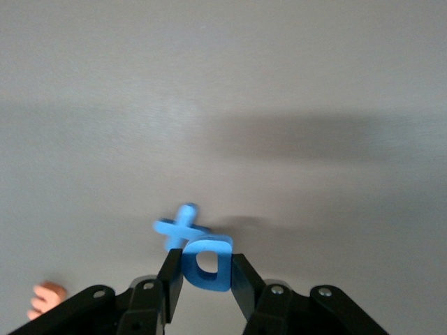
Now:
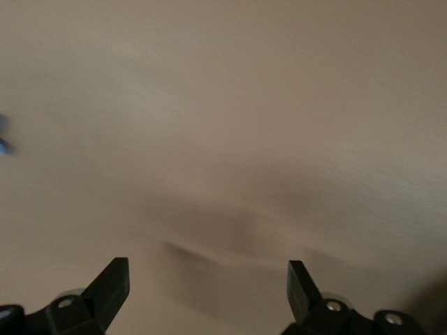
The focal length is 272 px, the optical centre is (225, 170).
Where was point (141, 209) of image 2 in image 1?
[379, 250]
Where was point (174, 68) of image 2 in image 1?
[378, 112]
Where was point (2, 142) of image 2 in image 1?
[227, 233]
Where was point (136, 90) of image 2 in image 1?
[345, 144]
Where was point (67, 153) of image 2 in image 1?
[292, 223]
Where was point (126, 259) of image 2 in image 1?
on the gripper
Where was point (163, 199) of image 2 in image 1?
[399, 235]
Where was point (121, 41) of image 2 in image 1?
[318, 104]
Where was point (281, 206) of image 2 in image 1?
out of view
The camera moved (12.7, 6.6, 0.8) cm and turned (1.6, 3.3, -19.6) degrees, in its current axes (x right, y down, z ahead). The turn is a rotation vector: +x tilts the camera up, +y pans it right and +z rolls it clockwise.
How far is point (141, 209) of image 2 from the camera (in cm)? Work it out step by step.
In image 1: (379, 250)
Lens distortion: small
Corrected for the turn = (379, 250) rotated by (-1.6, -3.3, 19.6) degrees = (325, 300)
Shift in x = 325 − 141 = 184 px
Pixels from centre = 325 − 225 = 100 px
Depth = (focal length × move right − pixels from centre × move ahead) / shift = (272 × 12.7 − 100 × 0.8) / 184 = (3454.4 − 80) / 184 = 3374.4 / 184 = 18.3 cm
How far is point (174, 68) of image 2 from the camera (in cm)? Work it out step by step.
In image 1: (378, 112)
Lens distortion: small
Corrected for the turn = (378, 112) rotated by (-1.6, -3.3, 19.6) degrees = (367, 172)
Shift in x = 367 − 174 = 193 px
Pixels from centre = 367 − 225 = 142 px
Depth = (focal length × move right − pixels from centre × move ahead) / shift = (272 × 12.7 − 142 × 0.8) / 193 = (3454.4 − 113.6) / 193 = 3340.8 / 193 = 17.3 cm
